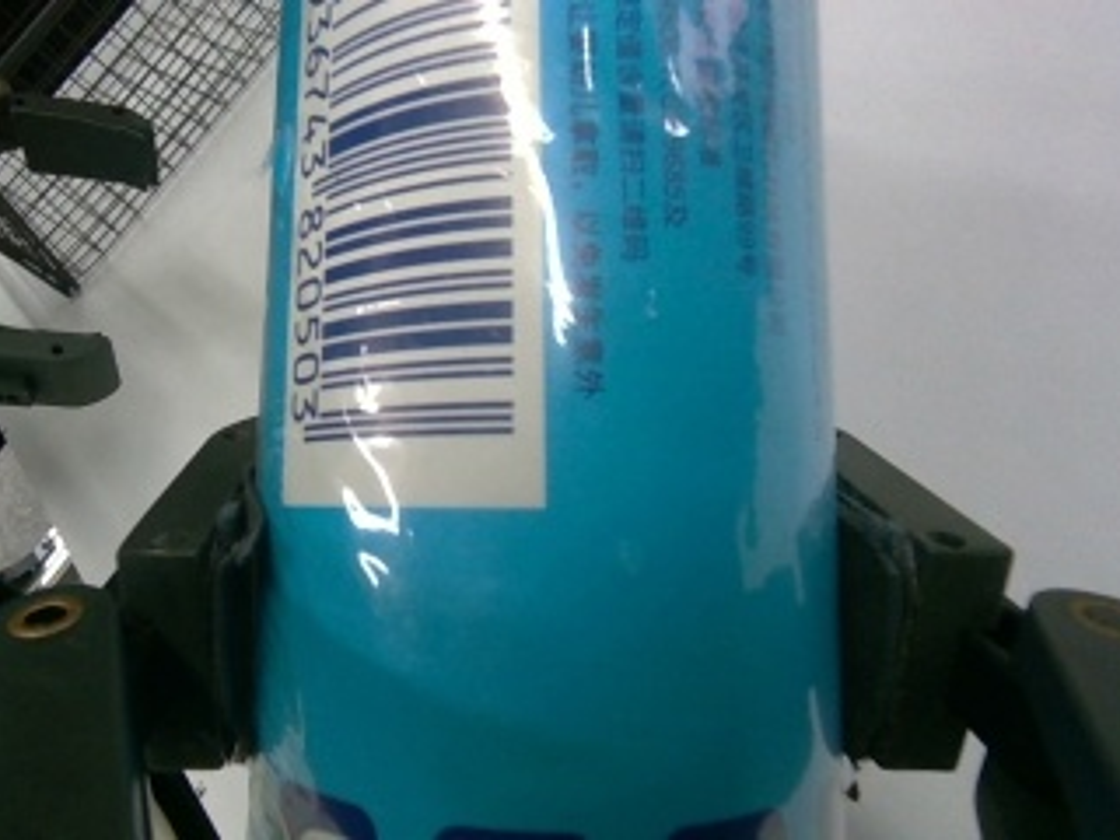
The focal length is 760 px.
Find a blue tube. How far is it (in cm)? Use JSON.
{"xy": [547, 463], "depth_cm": 6.0}
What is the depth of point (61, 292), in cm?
34.7
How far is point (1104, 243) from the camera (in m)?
0.160
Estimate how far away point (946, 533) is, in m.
0.069
